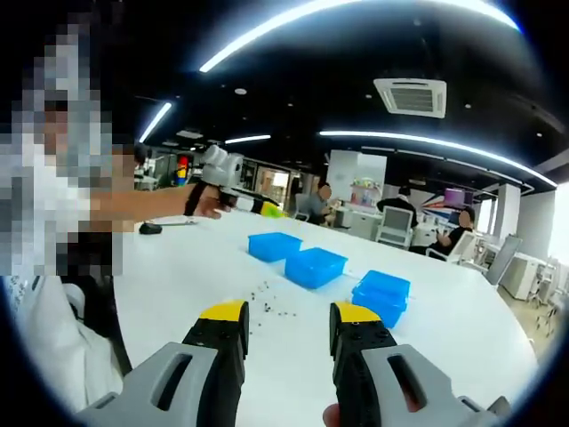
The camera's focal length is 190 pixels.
In this image, which is closer: pixel (404, 106) or pixel (423, 218)?
Answer: Pixel (404, 106).
Who is nearer to the camera, pixel (428, 201) or pixel (161, 230)?
Answer: Pixel (161, 230).
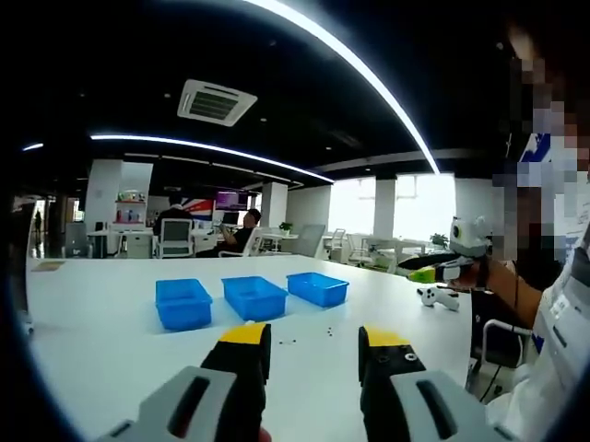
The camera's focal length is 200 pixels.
In this image, which is closer: pixel (313, 205) or the white game controller at (437, 296)?
Answer: The white game controller at (437, 296).
Who is nearer to the camera, pixel (445, 196) or pixel (385, 78)?
Answer: Pixel (385, 78).
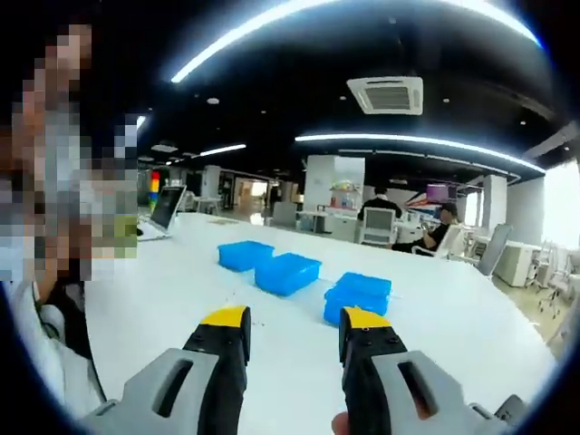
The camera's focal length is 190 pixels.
In this image, which is closer: the laptop at (163, 213) or pixel (149, 122)?
Answer: The laptop at (163, 213).
Who is nearer to the camera, pixel (223, 91) or pixel (405, 91)?
Answer: Pixel (405, 91).
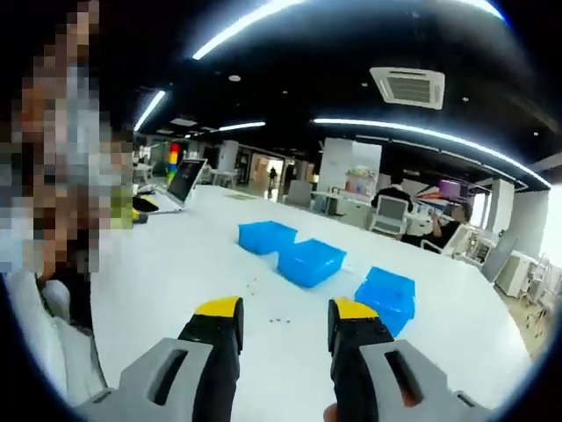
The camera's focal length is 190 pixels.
In this image, which is closer: the laptop at (183, 182) or pixel (303, 154)?
Answer: The laptop at (183, 182).
Who is nearer to the camera, pixel (188, 328) or pixel (311, 356)?
Answer: Pixel (188, 328).
